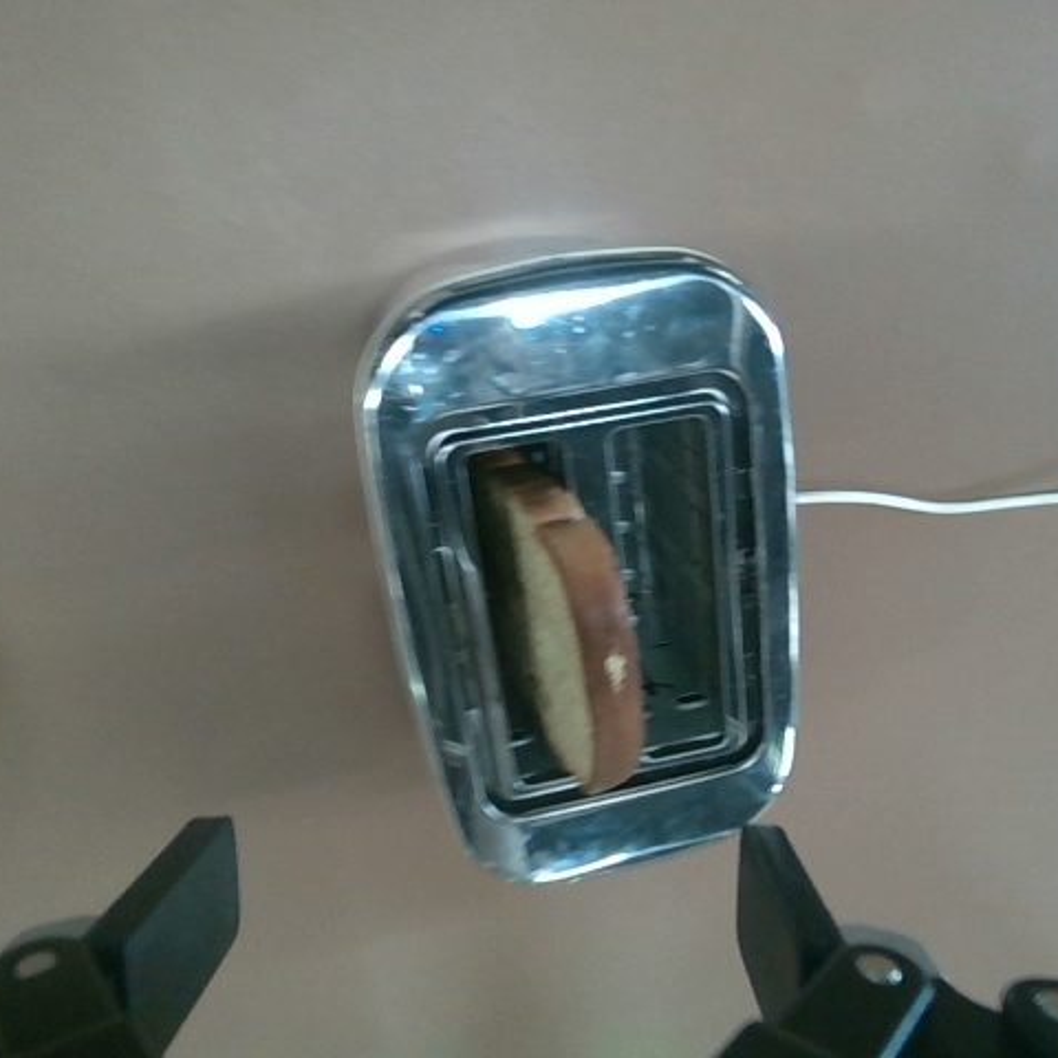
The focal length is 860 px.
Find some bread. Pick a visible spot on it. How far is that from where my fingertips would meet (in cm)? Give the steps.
Where the fingertips would meet: pixel (498, 843), depth ≈ 16.4 cm
Bread: pixel (565, 640), depth ≈ 27.6 cm
Ahead = object depth - fingertip depth = 27.6 - 16.4 = 11.2 cm
Right of the fingertips ≈ 1.4 cm
Down from the fingertips ≈ -2.5 cm
Total distance = √(ahead² + right² + down²) = √(11.2² + 1.4² + (-2.5)²) = 11.6 cm
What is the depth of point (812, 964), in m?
0.113
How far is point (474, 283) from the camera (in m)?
0.282
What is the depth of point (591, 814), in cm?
35.0
